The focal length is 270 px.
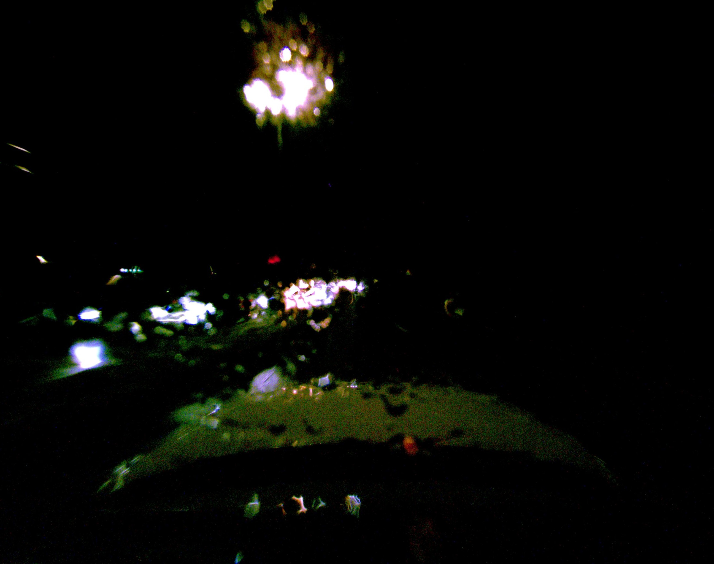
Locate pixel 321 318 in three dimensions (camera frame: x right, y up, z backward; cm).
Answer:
(-184, -171, -1207)

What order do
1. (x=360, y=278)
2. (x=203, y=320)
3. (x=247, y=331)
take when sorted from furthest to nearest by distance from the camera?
(x=360, y=278)
(x=203, y=320)
(x=247, y=331)

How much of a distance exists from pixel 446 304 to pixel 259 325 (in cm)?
1143

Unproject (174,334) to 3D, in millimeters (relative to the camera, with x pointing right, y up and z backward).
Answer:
(-6253, -1781, -8926)

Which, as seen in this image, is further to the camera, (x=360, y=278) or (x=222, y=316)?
(x=360, y=278)

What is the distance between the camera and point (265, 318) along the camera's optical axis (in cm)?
1166

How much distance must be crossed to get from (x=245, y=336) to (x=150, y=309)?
13.1 ft

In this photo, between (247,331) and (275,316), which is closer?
(247,331)

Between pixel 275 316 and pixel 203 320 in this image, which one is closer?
pixel 203 320

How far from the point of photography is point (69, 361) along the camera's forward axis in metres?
5.71

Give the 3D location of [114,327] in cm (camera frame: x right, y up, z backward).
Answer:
(-893, -169, -965)

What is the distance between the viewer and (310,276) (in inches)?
418

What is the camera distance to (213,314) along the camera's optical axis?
380 inches

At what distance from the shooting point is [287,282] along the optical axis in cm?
1036

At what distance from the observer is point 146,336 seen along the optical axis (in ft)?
28.4

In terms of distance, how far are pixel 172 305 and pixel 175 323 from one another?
1.95 ft

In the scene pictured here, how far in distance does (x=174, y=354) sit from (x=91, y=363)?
1.72 metres

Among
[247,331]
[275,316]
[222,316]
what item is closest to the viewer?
[247,331]

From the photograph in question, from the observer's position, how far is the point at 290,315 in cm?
1265

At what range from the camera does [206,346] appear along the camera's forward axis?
20.0 ft

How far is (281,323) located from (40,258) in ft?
104

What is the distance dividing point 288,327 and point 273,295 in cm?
787

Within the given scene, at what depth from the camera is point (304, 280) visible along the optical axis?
1051 centimetres
